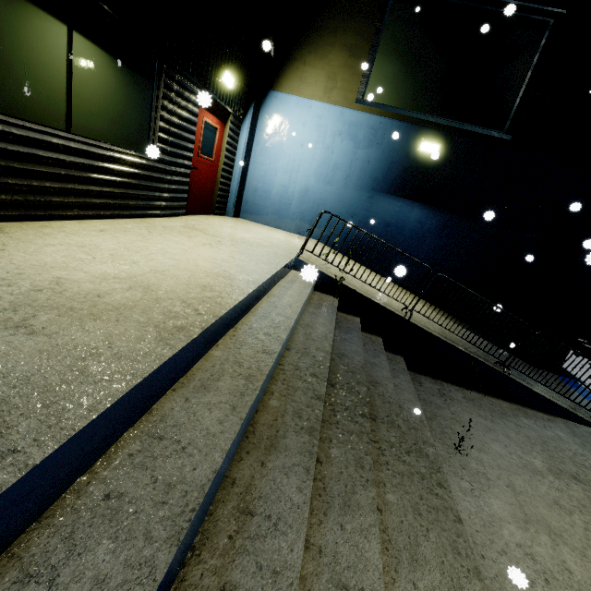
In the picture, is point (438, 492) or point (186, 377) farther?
point (438, 492)

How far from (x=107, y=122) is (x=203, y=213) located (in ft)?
11.3

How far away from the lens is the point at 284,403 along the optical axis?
2.39 meters

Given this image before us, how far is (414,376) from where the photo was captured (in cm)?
554

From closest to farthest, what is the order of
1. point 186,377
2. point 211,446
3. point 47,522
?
1. point 47,522
2. point 211,446
3. point 186,377

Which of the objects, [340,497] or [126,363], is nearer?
[126,363]

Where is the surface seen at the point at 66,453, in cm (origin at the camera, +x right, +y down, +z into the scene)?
(-85, 59, 110)

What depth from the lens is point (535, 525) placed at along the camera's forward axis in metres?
3.09

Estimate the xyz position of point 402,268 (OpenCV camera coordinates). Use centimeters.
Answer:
(158, -40, 437)

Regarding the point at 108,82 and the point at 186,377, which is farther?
the point at 108,82

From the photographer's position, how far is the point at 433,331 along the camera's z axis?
5695mm

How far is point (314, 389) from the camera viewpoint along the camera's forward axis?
2.67m

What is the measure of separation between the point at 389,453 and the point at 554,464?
3138mm

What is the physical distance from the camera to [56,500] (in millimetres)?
1120

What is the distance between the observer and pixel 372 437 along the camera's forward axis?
3010mm

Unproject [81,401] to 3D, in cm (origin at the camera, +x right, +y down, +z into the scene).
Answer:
(-91, 45, 125)

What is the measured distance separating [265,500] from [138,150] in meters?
5.32

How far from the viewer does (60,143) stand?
11.3 ft

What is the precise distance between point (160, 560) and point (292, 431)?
1178 mm

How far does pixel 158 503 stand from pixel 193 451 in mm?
280

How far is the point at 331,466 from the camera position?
7.33 feet

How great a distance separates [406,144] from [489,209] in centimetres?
280

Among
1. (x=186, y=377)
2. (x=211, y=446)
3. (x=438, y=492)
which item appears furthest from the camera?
(x=438, y=492)
